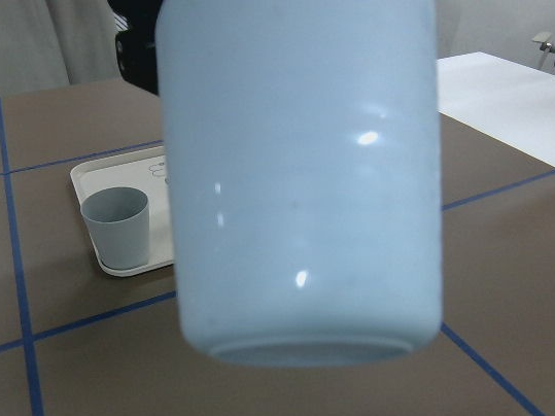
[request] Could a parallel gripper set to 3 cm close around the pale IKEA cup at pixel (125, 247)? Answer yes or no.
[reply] No.
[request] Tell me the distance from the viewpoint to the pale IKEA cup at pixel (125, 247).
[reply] Approximately 54.8 cm.
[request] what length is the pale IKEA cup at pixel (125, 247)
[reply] Approximately 9.7 cm.
